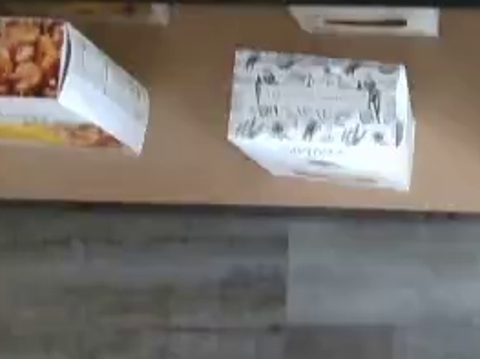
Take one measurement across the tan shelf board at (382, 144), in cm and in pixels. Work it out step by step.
Physical span: about 15.4 cm
Opposite edges: (381, 208), (386, 39)
Span in the image = sqrt((386 - 381)^2 + (208 - 39)^2) = 169 px
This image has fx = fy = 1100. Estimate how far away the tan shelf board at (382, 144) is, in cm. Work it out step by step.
Depth = focal length * physical span / span in the image = 1100 * 15.4 / 169 = 100.2 cm
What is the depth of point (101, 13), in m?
0.989
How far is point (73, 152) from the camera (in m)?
0.981
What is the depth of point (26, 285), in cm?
103.9
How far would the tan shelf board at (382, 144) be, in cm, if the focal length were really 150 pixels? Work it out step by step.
Depth = focal length * physical span / span in the image = 150 * 15.4 / 169 = 13.7 cm
